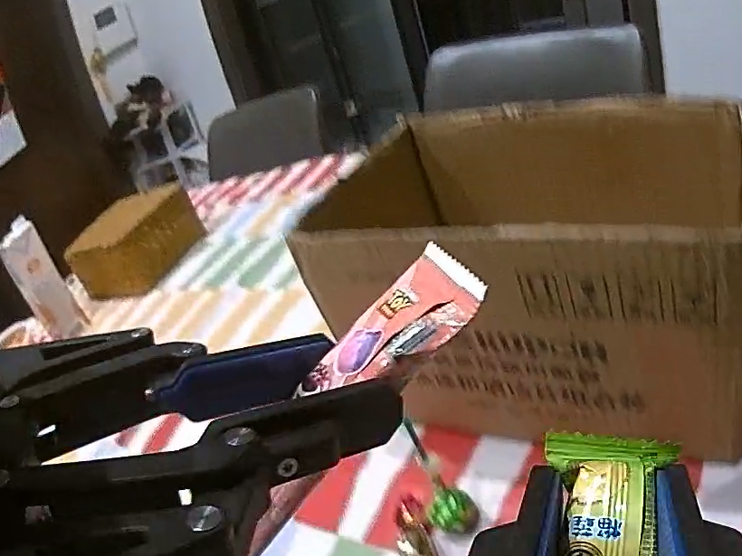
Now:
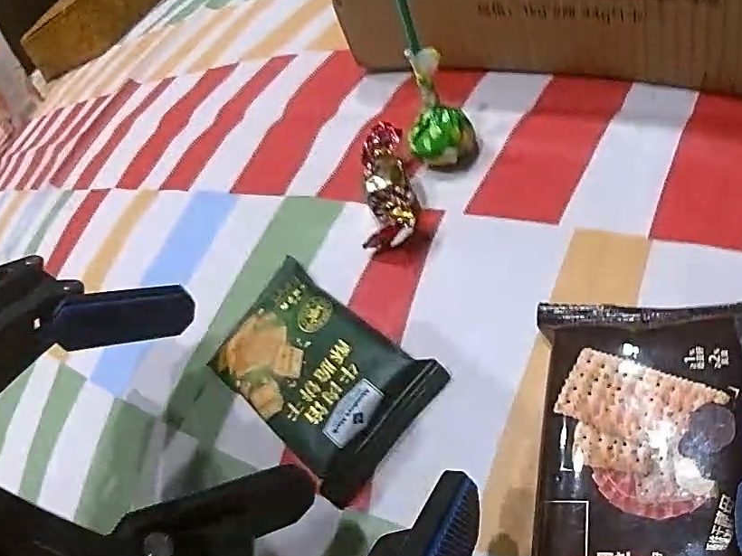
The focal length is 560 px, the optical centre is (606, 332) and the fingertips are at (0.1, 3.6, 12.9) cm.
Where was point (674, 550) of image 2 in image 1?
out of view
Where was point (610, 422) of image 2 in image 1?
out of view
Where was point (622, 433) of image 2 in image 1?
out of view
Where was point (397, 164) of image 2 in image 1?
[421, 531]
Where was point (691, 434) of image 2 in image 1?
out of view
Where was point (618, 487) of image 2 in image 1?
out of view
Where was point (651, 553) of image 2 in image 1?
out of view
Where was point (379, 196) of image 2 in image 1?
out of view
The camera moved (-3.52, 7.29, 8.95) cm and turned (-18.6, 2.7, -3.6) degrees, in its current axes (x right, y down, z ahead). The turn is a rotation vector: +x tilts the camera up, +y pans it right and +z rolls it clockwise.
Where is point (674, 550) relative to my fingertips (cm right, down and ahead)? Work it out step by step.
Same point in image 1: out of view, so can't triangulate
Depth by eye ≈ 12.2 cm
Right of the camera ≈ 1.6 cm
Down from the camera ≈ 5.1 cm
From the fingertips = (right, down, depth) − fingertips = (1.6, 5.1, 12.2) − (0.1, 3.6, 12.9) = (1.5, 1.5, -0.7) cm
Between the fingers? maybe
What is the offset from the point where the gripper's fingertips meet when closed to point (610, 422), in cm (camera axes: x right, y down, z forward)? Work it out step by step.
Same point in image 1: out of view, so can't triangulate
Depth by eye ≈ 13.8 cm
Right of the camera = (x − centre x) × depth ÷ focal length = (610 − 606) × 13.8 ÷ 560 = 0.1 cm
Down from the camera = (y − centre y) × depth ÷ focal length = (422 − 332) × 13.8 ÷ 560 = 2.2 cm
From the fingertips = (right, down, depth) − fingertips = (0.1, 2.2, 13.8) − (0.1, 3.6, 12.9) = (0.0, -1.4, 0.9) cm
Between the fingers? maybe
